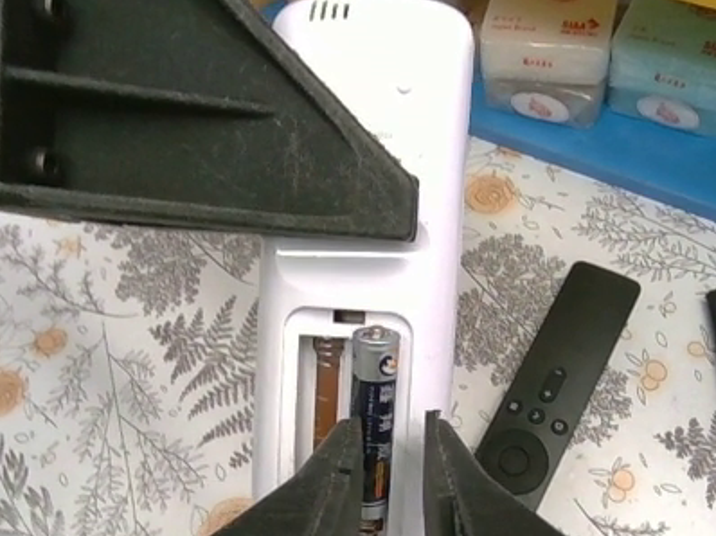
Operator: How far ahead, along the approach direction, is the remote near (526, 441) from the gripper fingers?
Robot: About 0.102 m
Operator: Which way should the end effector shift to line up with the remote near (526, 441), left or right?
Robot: Right
